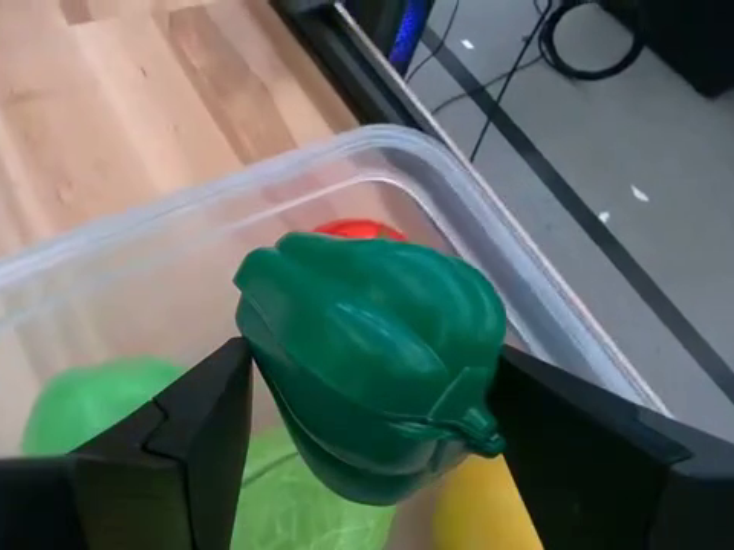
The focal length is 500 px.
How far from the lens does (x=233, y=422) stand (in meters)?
0.08

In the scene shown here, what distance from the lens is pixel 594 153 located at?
63.66 inches

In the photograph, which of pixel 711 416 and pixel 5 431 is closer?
pixel 5 431

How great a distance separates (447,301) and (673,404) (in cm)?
143.4

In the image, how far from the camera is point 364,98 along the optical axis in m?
0.26

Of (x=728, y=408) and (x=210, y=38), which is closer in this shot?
(x=210, y=38)

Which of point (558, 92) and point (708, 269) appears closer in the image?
point (708, 269)

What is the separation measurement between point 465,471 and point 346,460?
0.09 m

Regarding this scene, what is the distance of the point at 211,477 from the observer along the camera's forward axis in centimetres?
7.3

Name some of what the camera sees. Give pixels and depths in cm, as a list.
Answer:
- tupperware (16,312): 12.5 cm

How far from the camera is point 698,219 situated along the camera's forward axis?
160.8 cm

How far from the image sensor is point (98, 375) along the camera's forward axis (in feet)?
0.45

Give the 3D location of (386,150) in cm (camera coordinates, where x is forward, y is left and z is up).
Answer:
(17.2, -0.6, 4.3)

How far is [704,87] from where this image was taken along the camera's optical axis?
1.93 meters

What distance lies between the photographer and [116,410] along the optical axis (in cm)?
13.0

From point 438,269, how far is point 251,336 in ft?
0.13

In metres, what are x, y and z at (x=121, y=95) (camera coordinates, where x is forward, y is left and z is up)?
(0.233, 0.121, 0.088)

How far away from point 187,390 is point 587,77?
1.94m
